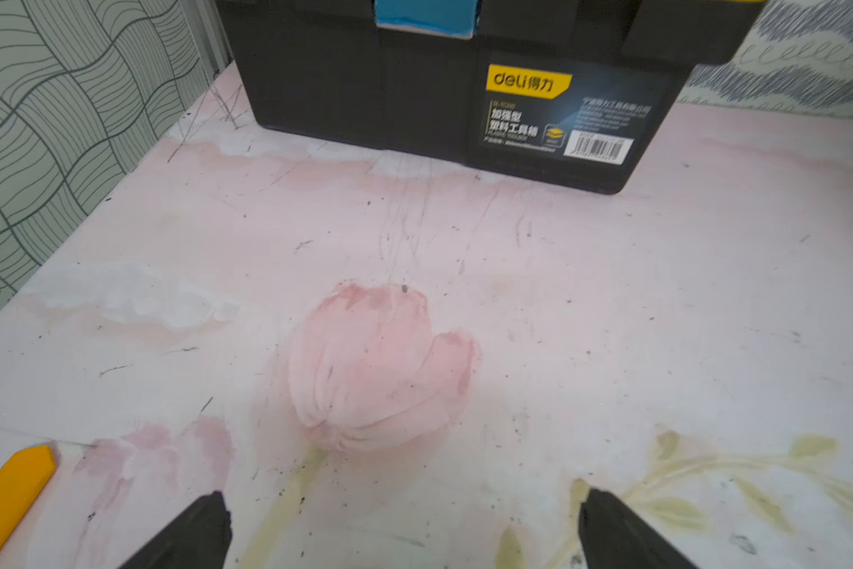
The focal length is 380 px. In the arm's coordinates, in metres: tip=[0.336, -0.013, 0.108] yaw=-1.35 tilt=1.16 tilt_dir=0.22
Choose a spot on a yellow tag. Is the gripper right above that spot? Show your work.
Yellow tag: at (507, 79)
Where the gripper would land: (408, 568)
Gap right in the image ≈ 0.072 m
Gap up in the image ≈ 0.253 m
Image right, in the arm's axes = (cos(yaw), sin(yaw)) = (cos(-1.35), sin(-1.35)) = (0.219, -0.976)
Image up, in the arm's axes = (-sin(yaw), cos(yaw)) = (0.976, 0.219)
Move = gap right · image right + gap up · image up = 0.072 · (0.219, -0.976) + 0.253 · (0.976, 0.219) = (0.263, -0.015) m
New position = tip + move = (0.336, -0.013) + (0.263, -0.015) = (0.599, -0.028) m
Distance to move = √(0.263² + (-0.015)²) = 0.263 m
Lined up (within 0.02 m)? 0.263 ≥ 0.02, so no
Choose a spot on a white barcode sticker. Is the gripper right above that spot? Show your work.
White barcode sticker: at (597, 147)
Where the gripper would land: (408, 568)
Gap right in the image ≈ 0.142 m
Gap up in the image ≈ 0.235 m
Image right, in the arm's axes = (cos(yaw), sin(yaw)) = (cos(-1.35), sin(-1.35)) = (0.219, -0.976)
Image up, in the arm's axes = (-sin(yaw), cos(yaw)) = (0.976, 0.219)
Move = gap right · image right + gap up · image up = 0.142 · (0.219, -0.976) + 0.235 · (0.976, 0.219) = (0.260, -0.087) m
New position = tip + move = (0.336, -0.013) + (0.260, -0.087) = (0.596, -0.100) m
Distance to move = √(0.260² + (-0.087)²) = 0.274 m
Lined up (within 0.02 m)? 0.274 ≥ 0.02, so no
